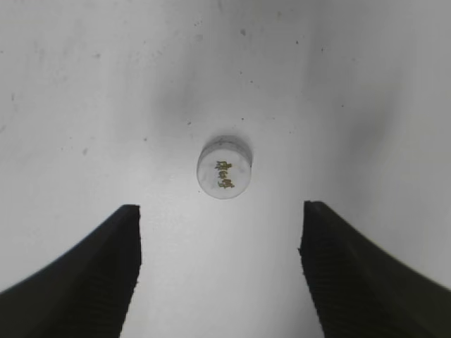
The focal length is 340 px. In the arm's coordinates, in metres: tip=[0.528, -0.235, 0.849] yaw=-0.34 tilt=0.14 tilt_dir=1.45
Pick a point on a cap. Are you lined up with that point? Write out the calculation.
Cap: at (224, 168)
Going straight down, the gripper lands at: (224, 172)
Error right in the picture ≈ 0.000 m
Error up in the picture ≈ 0.001 m
Picture right, in the arm's axes = (cos(yaw), sin(yaw)) = (cos(-0.34), sin(-0.34)) = (0.943, -0.333)
Picture up, in the arm's axes = (-sin(yaw), cos(yaw)) = (0.333, 0.943)
Move = error right * picture right + error up * picture up = 0.000 * (0.943, -0.333) + 0.001 * (0.333, 0.943) = (0.000, 0.001) m
Goal = tip + move = (0.528, -0.235) + (0.000, 0.001) = (0.528, -0.234) m
Distance to move = sqrt(0.000^2 + 0.001^2) = 0.001 m
Lined up (within 0.02 m)? 0.001 < 0.02, so yes
